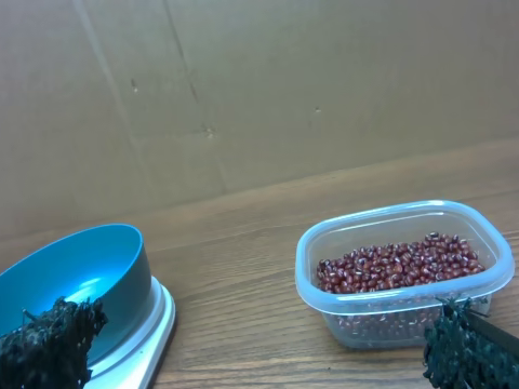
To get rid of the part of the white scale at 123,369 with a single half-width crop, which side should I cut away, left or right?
left
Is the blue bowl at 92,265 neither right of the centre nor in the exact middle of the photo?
yes
